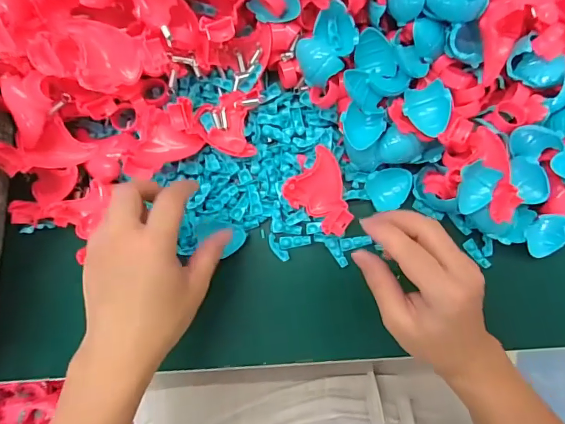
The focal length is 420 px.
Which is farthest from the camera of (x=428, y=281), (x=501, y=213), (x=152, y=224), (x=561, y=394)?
(x=561, y=394)

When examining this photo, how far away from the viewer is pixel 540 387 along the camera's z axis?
0.955 meters

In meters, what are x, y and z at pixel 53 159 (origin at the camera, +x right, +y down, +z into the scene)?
(-0.199, -0.047, 0.383)

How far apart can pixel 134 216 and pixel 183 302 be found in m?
0.068

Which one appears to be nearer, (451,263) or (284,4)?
(451,263)

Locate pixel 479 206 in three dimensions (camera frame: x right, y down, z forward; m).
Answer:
(0.167, -0.005, 0.339)

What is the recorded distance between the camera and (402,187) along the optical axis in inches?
14.99

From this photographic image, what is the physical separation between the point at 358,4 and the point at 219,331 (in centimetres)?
33.0

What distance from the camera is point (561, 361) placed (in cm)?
97.3

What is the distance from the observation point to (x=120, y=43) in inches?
13.38

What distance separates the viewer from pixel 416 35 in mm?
332

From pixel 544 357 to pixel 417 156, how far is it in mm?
882

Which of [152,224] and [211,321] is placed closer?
[152,224]

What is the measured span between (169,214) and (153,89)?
0.149 m

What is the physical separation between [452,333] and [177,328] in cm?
18.6

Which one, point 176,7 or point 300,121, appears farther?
point 300,121

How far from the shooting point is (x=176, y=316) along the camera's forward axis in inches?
11.56

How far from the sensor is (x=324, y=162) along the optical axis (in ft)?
1.222

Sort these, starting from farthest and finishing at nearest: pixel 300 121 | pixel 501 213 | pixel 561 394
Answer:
pixel 561 394 > pixel 300 121 > pixel 501 213

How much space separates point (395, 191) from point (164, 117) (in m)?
0.220

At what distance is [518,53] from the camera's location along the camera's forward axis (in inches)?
12.34

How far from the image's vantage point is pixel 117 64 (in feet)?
1.135

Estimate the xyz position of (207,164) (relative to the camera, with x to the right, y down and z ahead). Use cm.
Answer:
(-6.7, -4.3, 38.5)
